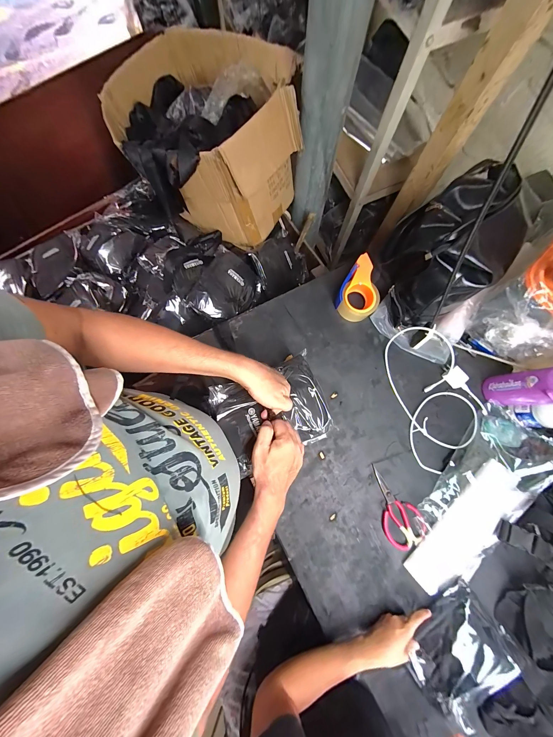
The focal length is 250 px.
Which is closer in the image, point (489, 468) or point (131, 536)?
point (131, 536)

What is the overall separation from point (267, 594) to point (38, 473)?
84.4cm

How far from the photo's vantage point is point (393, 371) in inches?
26.53

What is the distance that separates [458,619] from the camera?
534 mm

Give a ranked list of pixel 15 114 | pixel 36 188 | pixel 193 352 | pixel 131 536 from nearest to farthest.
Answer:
pixel 131 536
pixel 193 352
pixel 15 114
pixel 36 188

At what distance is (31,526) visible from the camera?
156 millimetres

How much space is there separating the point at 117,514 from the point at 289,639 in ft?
2.267

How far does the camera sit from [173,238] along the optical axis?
879 mm

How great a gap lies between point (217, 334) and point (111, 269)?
1.534 ft

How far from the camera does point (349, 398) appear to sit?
0.657 metres

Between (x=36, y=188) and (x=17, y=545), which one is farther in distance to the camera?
(x=36, y=188)

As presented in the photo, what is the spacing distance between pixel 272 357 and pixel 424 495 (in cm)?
49.7

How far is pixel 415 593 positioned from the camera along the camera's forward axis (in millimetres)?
580

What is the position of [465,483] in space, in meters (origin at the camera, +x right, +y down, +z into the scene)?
(0.454, 0.276, 0.612)

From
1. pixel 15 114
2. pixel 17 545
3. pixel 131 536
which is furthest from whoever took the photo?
pixel 15 114

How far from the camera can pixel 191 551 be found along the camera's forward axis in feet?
0.717

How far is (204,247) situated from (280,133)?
0.372 m

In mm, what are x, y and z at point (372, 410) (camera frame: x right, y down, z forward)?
(245, 106, 648)

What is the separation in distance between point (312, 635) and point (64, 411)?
75.7cm

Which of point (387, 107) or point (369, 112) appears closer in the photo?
point (387, 107)

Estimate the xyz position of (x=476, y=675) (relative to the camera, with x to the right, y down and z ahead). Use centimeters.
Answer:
(40.1, 61.4, 50.8)

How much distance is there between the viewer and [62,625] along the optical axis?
147mm

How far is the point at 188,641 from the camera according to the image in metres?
0.188
